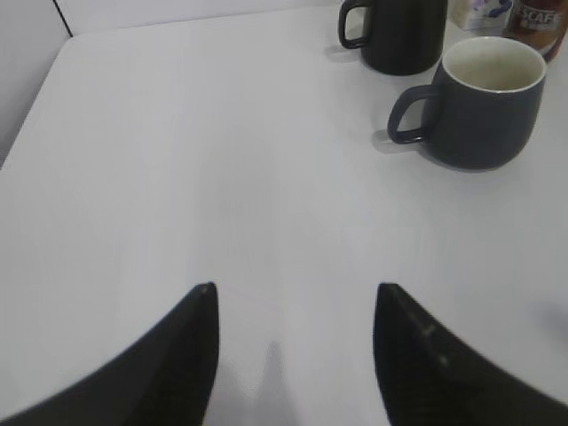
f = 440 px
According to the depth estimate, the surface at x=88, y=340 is 30.8 cm from the camera.
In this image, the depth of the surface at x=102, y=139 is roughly 45.5 cm.
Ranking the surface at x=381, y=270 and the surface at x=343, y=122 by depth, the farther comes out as the surface at x=343, y=122.
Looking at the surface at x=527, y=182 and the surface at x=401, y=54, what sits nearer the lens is the surface at x=527, y=182.
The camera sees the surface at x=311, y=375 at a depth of 27.8 cm.
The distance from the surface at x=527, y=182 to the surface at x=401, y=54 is 18.8 cm.
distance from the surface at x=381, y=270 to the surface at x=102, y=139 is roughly 31.2 cm
